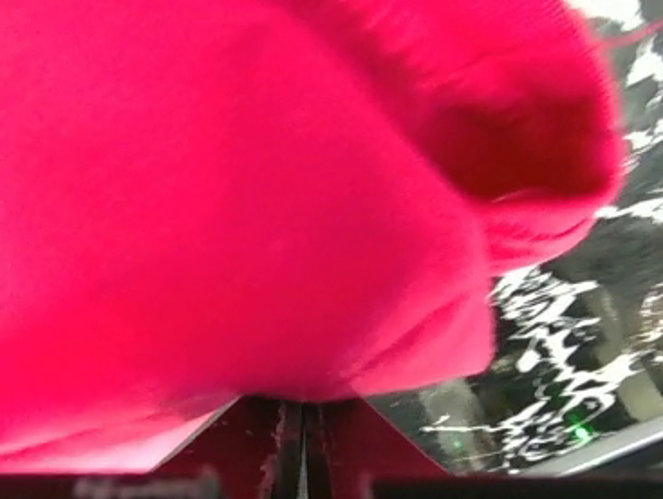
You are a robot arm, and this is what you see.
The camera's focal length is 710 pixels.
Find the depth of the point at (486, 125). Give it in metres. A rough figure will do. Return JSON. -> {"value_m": 0.11}
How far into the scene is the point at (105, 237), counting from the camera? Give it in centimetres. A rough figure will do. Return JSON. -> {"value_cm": 10}
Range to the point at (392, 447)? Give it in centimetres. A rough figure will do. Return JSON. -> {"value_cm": 9}
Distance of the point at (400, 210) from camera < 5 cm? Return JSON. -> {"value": false}
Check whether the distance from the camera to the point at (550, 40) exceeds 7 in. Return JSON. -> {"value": false}
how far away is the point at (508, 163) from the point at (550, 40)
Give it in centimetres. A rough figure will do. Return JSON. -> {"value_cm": 2}
